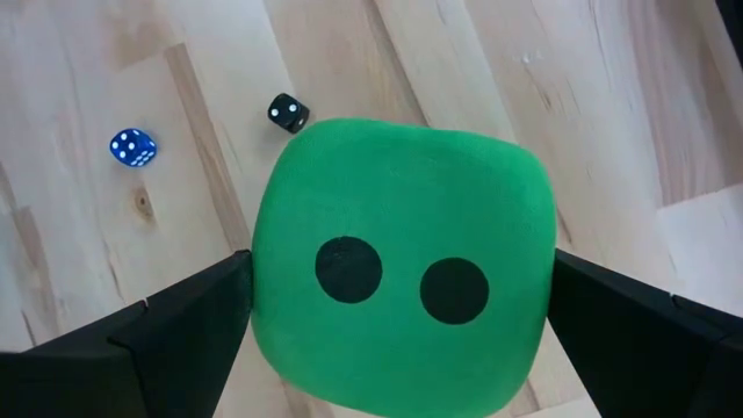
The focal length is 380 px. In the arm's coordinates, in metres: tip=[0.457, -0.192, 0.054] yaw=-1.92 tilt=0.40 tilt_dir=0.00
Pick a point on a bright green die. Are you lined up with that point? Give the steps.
Bright green die: pixel (399, 267)
Going straight down, the gripper lands at: (406, 272)
Gap right in the picture ≈ 0.000 m
Gap up in the picture ≈ 0.004 m
Picture right, in the arm's axes = (cos(yaw), sin(yaw)) = (cos(-1.92), sin(-1.92)) = (-0.342, -0.940)
Picture up, in the arm's axes = (-sin(yaw), cos(yaw)) = (0.940, -0.342)
Move = gap right × picture right + gap up × picture up = 0.000 × (-0.342, -0.940) + 0.004 × (0.940, -0.342) = (0.004, -0.001) m
Goal = tip + move = (0.457, -0.192) + (0.004, -0.001) = (0.461, -0.193) m
Length of the move = √(0.004² + (-0.001)²) = 0.004 m
Lined up (within 0.02 m)? 0.004 < 0.02, so yes
